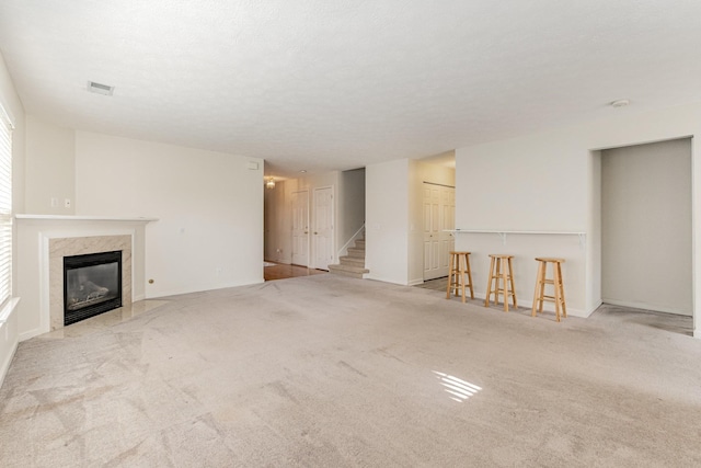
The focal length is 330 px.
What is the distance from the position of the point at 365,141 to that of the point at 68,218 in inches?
160

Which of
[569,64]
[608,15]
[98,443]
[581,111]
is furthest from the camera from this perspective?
[581,111]

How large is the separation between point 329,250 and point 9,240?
6124 millimetres

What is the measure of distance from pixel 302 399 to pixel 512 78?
323 cm

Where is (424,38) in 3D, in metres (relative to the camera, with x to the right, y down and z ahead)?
(0.54, -1.42, 2.37)

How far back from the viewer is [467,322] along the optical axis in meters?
4.04

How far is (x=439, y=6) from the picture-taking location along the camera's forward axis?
203cm

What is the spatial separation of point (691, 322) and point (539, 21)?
14.0 ft

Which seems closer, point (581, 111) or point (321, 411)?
point (321, 411)

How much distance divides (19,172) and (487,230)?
6.05 metres

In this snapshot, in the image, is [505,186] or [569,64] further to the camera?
[505,186]

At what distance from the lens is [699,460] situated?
1684 mm

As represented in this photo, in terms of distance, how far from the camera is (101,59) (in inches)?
105

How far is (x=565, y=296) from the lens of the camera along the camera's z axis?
4.53 metres

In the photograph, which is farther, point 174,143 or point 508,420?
point 174,143

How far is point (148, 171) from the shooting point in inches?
210

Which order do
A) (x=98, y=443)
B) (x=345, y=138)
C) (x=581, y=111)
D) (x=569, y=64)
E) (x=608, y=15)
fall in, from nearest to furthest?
(x=98, y=443)
(x=608, y=15)
(x=569, y=64)
(x=581, y=111)
(x=345, y=138)

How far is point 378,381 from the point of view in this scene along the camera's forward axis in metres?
2.50

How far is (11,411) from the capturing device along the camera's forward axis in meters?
2.10

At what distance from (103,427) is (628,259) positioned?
20.8 ft

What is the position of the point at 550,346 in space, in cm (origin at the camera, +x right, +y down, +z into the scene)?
(199, 112, 325)

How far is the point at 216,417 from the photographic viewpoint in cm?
204

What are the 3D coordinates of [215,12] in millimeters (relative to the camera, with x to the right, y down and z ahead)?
(-861, -1408, 2074)
